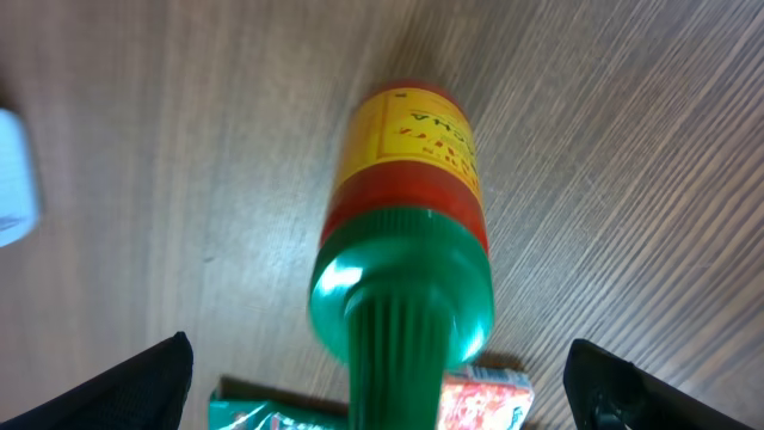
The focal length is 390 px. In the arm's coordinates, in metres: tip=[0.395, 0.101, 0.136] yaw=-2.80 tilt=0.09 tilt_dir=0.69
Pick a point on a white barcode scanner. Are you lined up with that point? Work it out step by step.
White barcode scanner: pixel (19, 209)
Going straight down, the gripper lands at: (400, 162)
Gap right in the picture ≈ -0.242 m
Gap up in the picture ≈ -0.032 m
Picture right, in the arm's axes = (cos(yaw), sin(yaw)) = (cos(-2.80), sin(-2.80)) = (-0.942, -0.335)
Picture up, in the arm's axes = (-sin(yaw), cos(yaw)) = (0.335, -0.942)
Move = gap right × picture right + gap up × picture up = -0.242 × (-0.942, -0.335) + (-0.032) × (0.335, -0.942) = (0.217, 0.111) m
Target = tip + move = (0.395, 0.101) + (0.217, 0.111) = (0.612, 0.212) m
Length of the move = √(0.217² + 0.111²) = 0.244 m
Lined up (within 0.02 m)? 0.244 ≥ 0.02, so no
